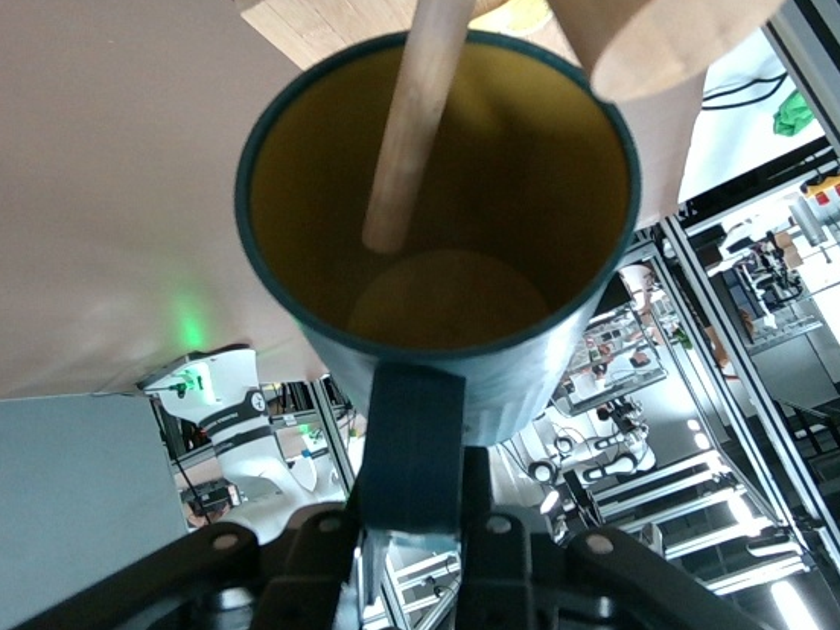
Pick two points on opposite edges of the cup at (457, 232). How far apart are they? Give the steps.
Actual span ≈ 7.6 cm
Edges: (253, 129), (595, 302)
Span in pixels = √((595 − 253)² + (302 − 129)²) = 383 px
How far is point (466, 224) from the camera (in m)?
0.18
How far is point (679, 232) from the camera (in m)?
1.61
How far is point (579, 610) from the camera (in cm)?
10.7
